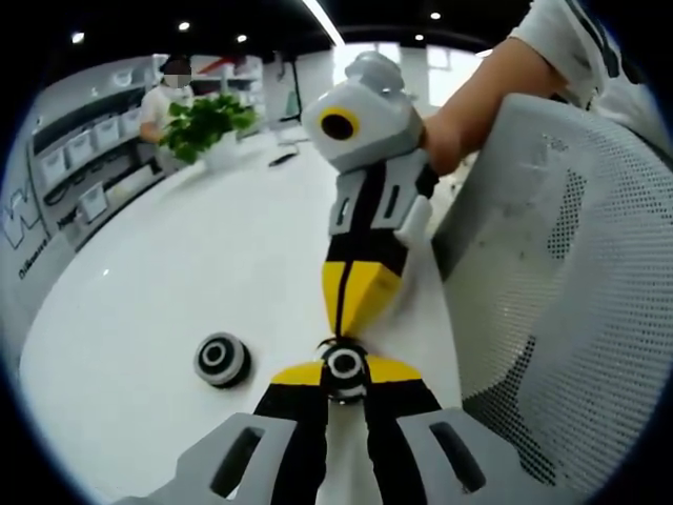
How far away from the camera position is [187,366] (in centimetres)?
13.6

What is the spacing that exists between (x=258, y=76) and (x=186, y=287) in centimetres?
452.8

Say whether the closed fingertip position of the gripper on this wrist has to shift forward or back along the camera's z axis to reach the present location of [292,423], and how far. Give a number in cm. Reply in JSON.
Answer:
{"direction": "back", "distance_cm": 6.1}

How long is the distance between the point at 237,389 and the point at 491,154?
0.975ft

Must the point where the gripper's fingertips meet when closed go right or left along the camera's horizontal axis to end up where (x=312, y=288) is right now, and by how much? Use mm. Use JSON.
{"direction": "left", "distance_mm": 30}

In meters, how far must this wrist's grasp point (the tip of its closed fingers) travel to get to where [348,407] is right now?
0.03

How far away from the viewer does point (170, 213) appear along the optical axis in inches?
16.60

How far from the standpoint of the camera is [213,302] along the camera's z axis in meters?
0.19

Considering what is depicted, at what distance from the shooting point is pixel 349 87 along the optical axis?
111mm

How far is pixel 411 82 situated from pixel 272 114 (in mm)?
2853

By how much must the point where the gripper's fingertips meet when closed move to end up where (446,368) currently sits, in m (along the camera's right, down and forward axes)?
(0.068, 0.017, 0.012)

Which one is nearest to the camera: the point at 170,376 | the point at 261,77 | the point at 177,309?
the point at 170,376

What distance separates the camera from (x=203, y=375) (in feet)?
0.38

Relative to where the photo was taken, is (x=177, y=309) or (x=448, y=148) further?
(x=177, y=309)

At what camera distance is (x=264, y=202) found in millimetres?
366

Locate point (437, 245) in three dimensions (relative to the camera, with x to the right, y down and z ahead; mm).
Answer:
(113, -16, 248)

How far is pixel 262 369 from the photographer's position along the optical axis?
0.455ft

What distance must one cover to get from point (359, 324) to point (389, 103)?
141mm

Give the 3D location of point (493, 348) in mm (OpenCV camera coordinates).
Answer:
(132, 79, 151)

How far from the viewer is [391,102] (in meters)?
0.12

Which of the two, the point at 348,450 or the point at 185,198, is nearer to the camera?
the point at 348,450

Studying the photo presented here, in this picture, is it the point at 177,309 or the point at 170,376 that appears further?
the point at 177,309

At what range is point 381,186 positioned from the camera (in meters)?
0.16

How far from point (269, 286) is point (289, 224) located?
0.372 ft

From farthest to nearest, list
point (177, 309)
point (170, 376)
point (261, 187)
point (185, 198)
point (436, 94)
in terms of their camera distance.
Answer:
point (436, 94)
point (185, 198)
point (261, 187)
point (177, 309)
point (170, 376)

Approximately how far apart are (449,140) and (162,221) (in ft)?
1.85

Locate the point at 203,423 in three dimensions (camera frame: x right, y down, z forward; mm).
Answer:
(-97, 115, 101)
